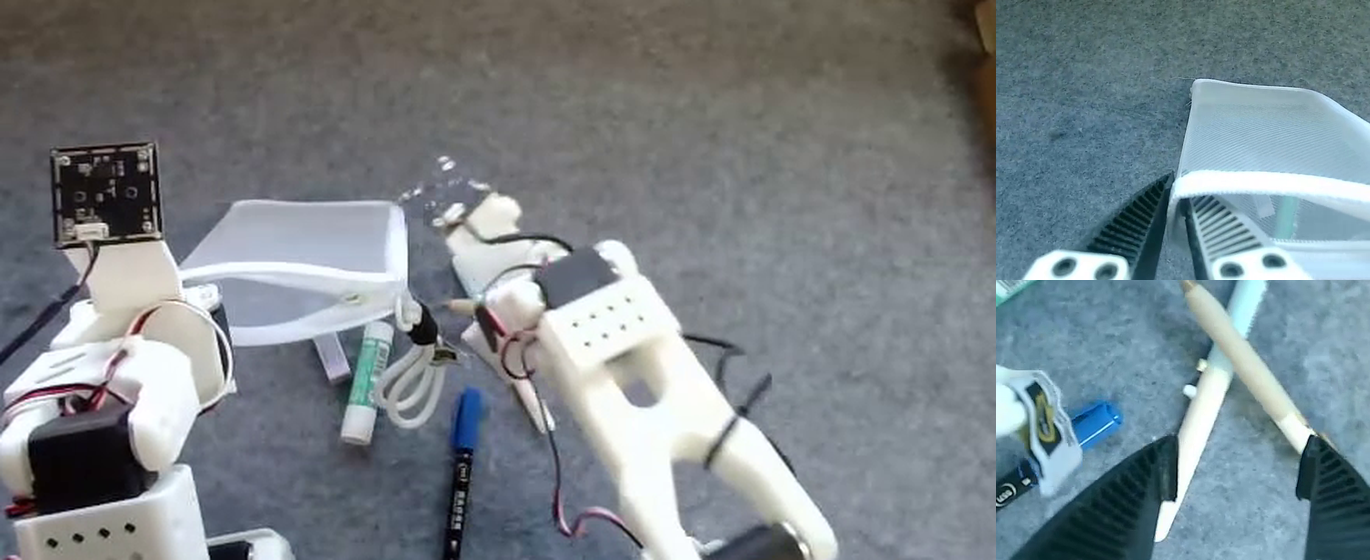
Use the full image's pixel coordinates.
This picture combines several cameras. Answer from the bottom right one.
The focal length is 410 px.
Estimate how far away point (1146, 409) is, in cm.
17.9
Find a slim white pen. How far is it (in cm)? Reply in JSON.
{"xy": [1247, 297], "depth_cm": 17.2}
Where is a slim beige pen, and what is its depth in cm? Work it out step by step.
Location: (1268, 387)
Edges: (1234, 371), (1257, 353)
Size in pixels = √((1257 - 1234)² + (371 - 353)²) = 29 px
Actual size ≈ 1.2 cm
Depth = focal length × actual size / size in pixels = 410 × 1.2 / 29 = 17.0 cm
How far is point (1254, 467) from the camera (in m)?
0.188
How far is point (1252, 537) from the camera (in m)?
0.192
